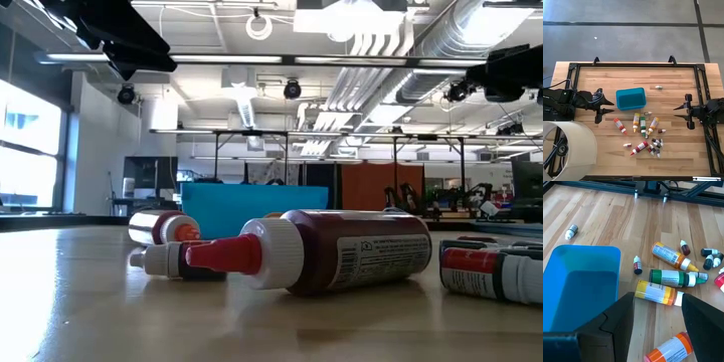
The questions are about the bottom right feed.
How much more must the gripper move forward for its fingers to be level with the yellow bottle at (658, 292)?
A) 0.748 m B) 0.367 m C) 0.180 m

C

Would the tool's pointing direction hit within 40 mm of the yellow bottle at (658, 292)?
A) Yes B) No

B

